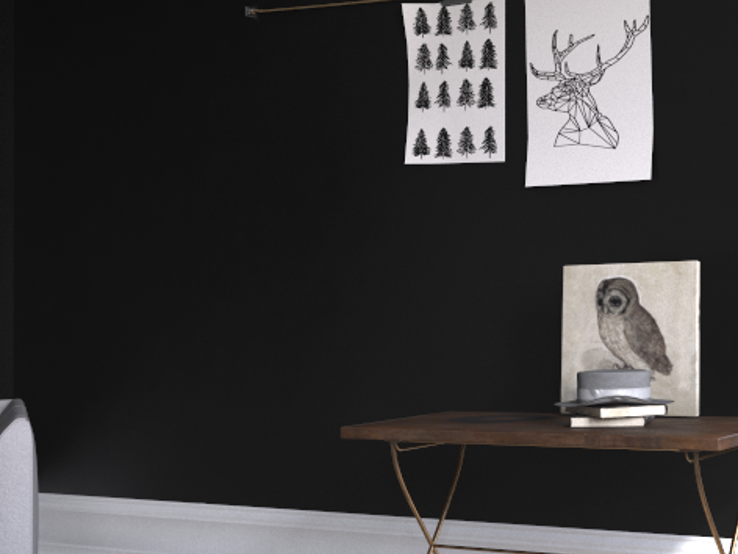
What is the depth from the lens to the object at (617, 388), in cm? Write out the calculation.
Edges: (575, 402), (671, 401)
True span across the line of sight ≈ 26.0 cm
Apparent span = sqrt((671 - 575)^2 + (402 - 401)^2) = 96 px
Focal length ≈ 1390 px
Distance = focal length * true span / apparent span = 1390 * 26.0 / 96 = 376.5 cm
